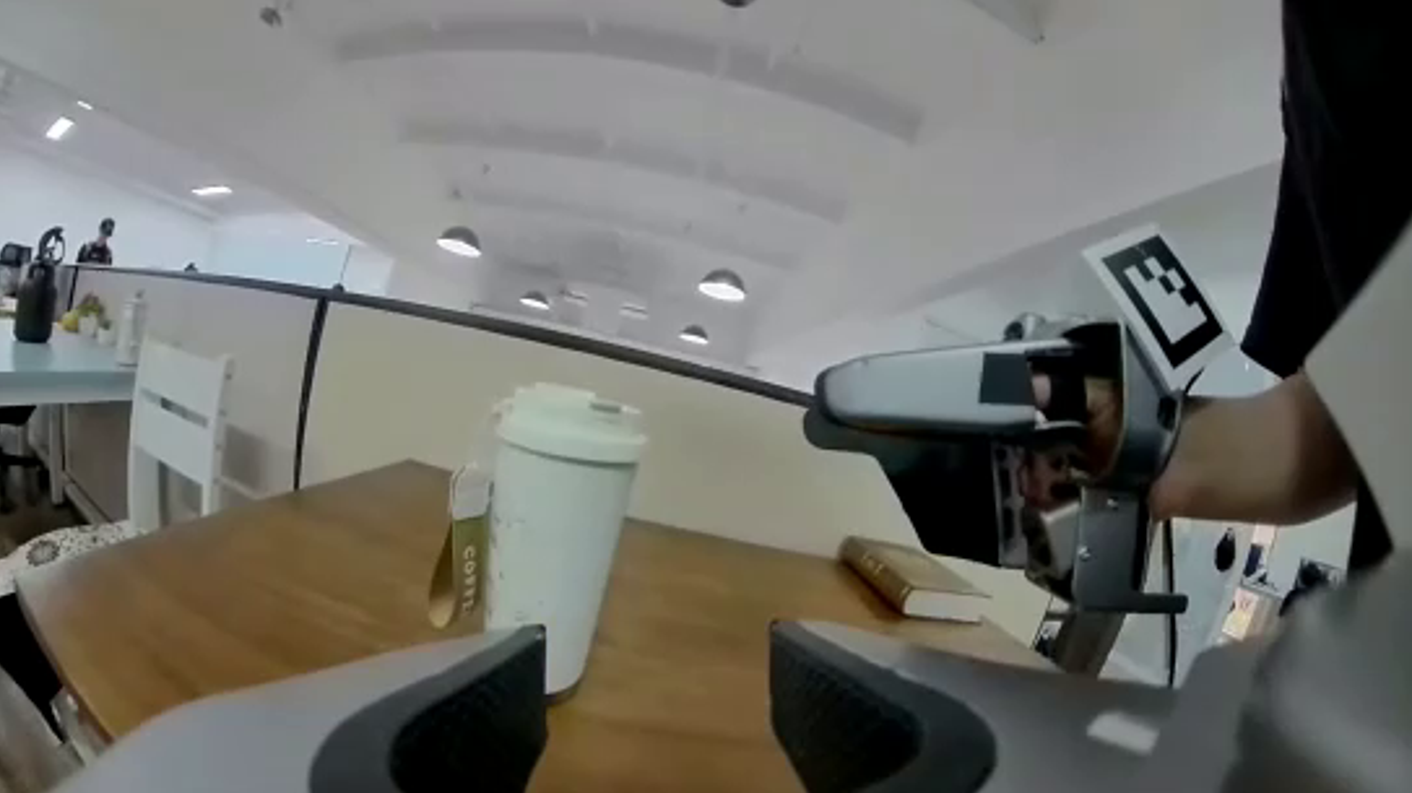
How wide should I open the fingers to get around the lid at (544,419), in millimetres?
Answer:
35 millimetres
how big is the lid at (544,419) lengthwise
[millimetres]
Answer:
79 millimetres
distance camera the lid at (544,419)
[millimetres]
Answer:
188 millimetres
